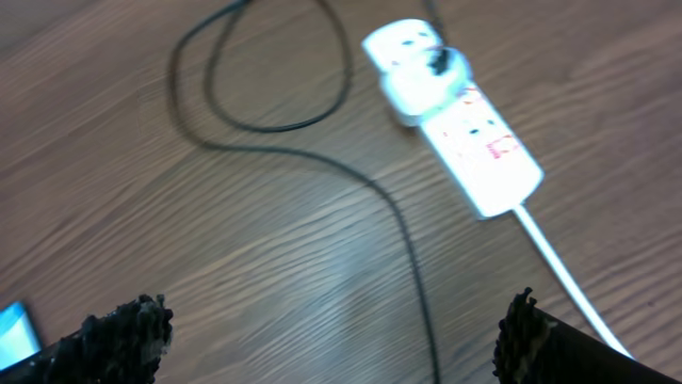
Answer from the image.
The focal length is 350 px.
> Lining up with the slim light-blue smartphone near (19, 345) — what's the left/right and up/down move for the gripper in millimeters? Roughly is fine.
307 to the left and 201 down
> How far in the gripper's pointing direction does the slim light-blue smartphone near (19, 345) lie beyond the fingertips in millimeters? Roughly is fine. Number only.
165
